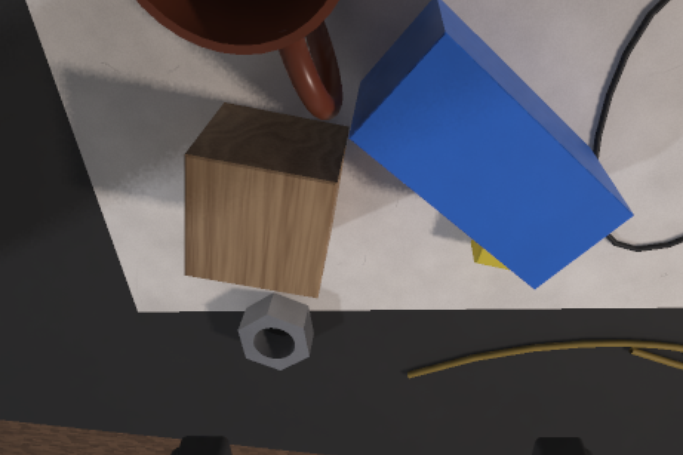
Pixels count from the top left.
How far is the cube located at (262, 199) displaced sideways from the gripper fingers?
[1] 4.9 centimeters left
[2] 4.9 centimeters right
1
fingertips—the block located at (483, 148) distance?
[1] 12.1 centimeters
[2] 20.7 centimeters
1
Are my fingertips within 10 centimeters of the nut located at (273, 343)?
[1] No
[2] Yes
1
